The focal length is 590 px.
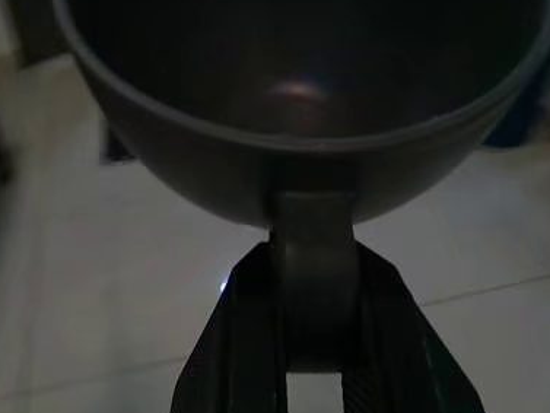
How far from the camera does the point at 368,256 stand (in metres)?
0.10

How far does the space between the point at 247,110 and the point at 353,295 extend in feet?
0.29

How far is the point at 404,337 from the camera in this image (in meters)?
0.08

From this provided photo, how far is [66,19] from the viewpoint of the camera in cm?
10.1

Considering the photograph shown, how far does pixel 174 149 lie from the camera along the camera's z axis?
0.295 ft

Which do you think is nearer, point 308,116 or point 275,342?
point 275,342

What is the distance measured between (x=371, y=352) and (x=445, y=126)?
3.4 centimetres

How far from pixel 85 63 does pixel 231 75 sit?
72mm

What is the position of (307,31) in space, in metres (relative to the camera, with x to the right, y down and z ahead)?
(0.008, -0.046, 0.155)

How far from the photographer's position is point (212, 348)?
0.09 metres

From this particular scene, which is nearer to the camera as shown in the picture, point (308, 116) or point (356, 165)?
point (356, 165)

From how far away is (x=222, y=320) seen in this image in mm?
90

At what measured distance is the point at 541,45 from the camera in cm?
10.2

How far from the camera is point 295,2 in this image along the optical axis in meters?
0.15

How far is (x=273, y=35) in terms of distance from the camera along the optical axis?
158 mm

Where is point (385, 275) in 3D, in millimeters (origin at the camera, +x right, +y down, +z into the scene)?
(17, 11, 94)

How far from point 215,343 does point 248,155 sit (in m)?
0.03

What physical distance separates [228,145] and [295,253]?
0.02 m

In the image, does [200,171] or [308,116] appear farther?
[308,116]

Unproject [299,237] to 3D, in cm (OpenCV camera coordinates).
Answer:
(0.3, 0.4, 8.6)

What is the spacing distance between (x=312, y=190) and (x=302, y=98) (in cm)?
7.4
